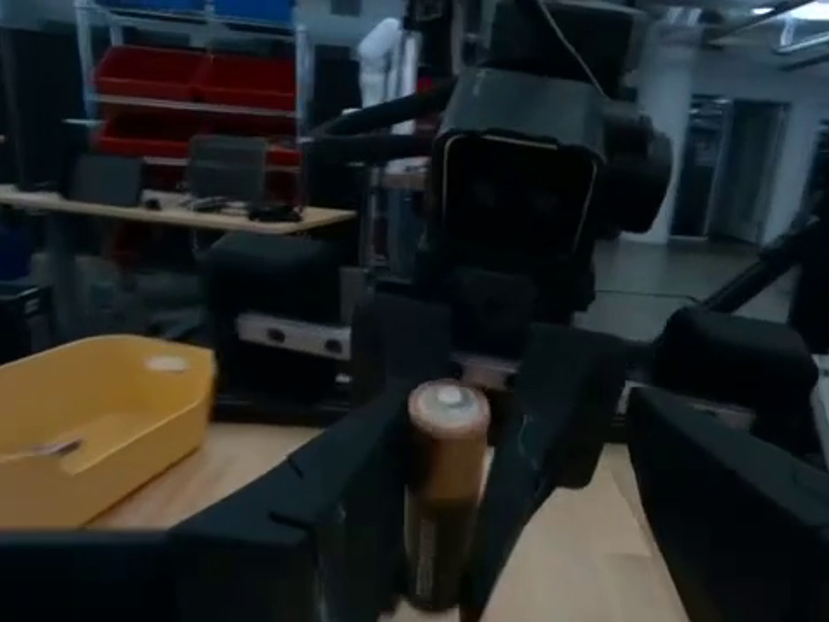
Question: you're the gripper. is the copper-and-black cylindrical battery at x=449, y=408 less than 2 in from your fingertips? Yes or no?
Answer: Yes.

